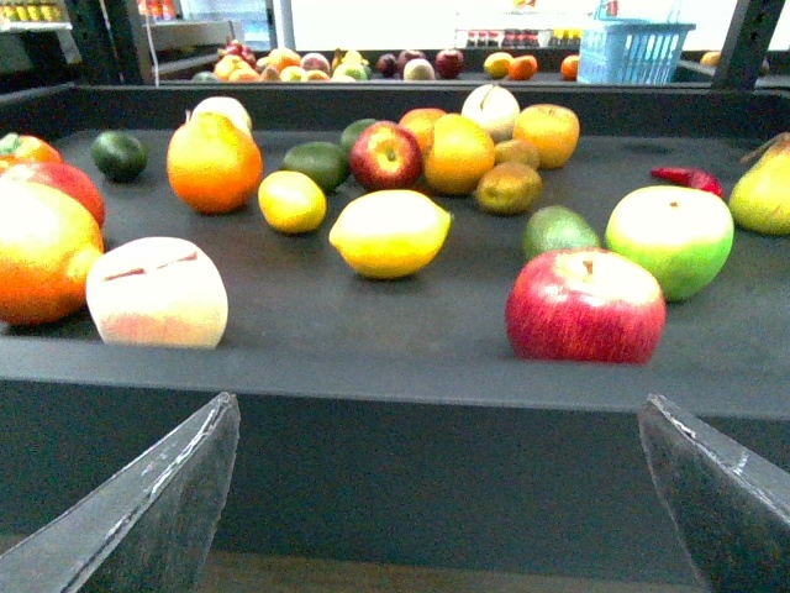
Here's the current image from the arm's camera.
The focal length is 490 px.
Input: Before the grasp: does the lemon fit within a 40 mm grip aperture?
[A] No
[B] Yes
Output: [A] No
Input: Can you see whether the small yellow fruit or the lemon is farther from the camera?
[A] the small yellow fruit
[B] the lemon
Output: [A] the small yellow fruit
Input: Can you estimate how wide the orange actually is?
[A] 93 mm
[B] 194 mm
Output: [A] 93 mm
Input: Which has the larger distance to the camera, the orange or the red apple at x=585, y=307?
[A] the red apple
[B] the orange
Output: [B] the orange
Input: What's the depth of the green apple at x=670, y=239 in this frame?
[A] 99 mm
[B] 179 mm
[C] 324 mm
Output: [C] 324 mm
